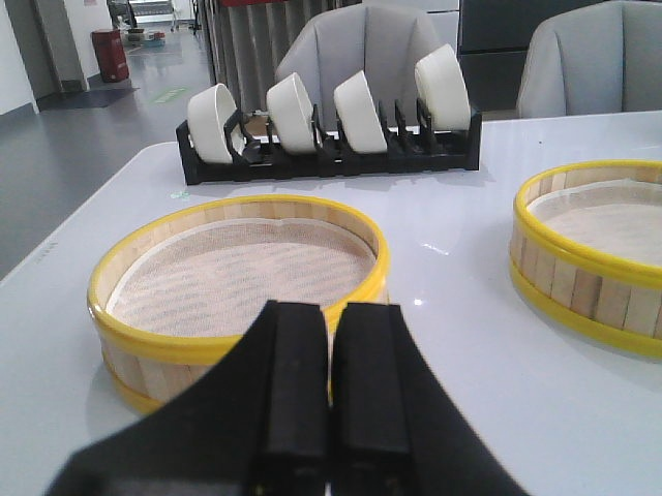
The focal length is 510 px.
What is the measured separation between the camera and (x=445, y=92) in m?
0.656

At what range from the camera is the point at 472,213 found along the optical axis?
570 millimetres

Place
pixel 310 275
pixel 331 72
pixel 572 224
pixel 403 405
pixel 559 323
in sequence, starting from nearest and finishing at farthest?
pixel 403 405
pixel 559 323
pixel 310 275
pixel 572 224
pixel 331 72

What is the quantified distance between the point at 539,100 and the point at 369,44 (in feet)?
2.150

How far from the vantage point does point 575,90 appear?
39.09 inches

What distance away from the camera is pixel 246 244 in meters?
0.484

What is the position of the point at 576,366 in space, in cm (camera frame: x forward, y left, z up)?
(34.8, -16.7, -9.6)

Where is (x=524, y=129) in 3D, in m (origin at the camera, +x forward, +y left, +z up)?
(0.832, -0.315, 0.156)

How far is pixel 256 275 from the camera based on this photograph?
1.437ft

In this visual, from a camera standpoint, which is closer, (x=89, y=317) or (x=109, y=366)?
(x=109, y=366)

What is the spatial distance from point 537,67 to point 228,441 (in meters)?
1.047

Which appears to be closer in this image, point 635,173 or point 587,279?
point 587,279

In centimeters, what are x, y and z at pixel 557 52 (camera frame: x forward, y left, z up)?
(99.1, -43.6, 33.5)

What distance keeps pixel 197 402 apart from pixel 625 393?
33.2 centimetres

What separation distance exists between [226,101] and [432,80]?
0.940 feet

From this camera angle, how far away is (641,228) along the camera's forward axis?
450 mm

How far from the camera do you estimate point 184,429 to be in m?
0.070

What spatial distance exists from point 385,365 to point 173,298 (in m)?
0.352

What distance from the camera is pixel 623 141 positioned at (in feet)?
2.480

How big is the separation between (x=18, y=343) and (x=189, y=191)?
313 mm

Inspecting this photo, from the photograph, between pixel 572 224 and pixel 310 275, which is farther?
pixel 572 224

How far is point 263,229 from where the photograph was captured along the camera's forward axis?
496 millimetres

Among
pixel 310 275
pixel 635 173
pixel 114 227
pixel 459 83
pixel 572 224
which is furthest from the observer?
pixel 459 83
